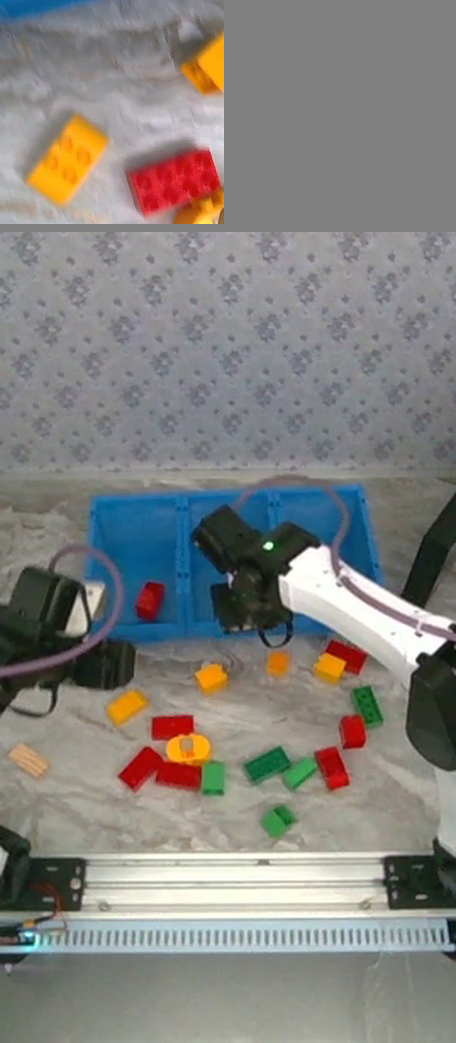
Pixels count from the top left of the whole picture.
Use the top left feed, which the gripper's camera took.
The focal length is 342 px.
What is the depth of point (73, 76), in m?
0.261
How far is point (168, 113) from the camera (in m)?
0.272
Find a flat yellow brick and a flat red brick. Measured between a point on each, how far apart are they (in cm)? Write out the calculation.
Flat yellow brick: pixel (66, 158), depth: about 23.7 cm
Flat red brick: pixel (173, 180), depth: about 24.8 cm
Gap across the image: about 7.9 cm
Depth gap = 24.8 - 23.7 = 1.1 cm
Total distance = sqrt(gap across the image^2 + depth gap^2) = sqrt(7.9^2 + 1.1^2) = 8.0 cm
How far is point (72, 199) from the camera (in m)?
0.253
